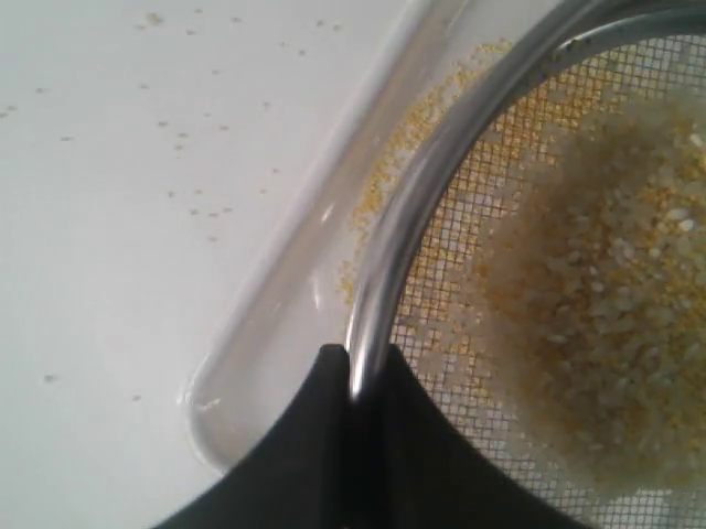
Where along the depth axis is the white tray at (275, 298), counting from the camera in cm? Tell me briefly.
Roughly 19.8 centimeters.
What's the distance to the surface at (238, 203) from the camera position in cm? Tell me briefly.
19.5 centimeters, roughly.
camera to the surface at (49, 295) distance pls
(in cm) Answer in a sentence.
The camera is 18.9 centimeters from the surface at (49, 295).
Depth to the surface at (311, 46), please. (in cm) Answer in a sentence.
It's about 19.4 centimeters away.
